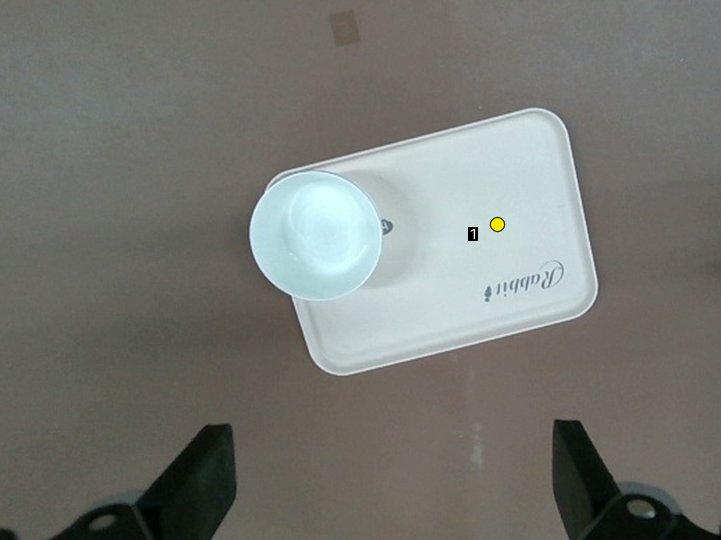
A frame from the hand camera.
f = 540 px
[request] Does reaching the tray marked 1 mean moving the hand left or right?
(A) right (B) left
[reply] A
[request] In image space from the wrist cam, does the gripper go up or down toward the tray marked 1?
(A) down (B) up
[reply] B
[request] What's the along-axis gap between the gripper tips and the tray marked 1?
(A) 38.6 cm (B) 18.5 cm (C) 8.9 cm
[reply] A
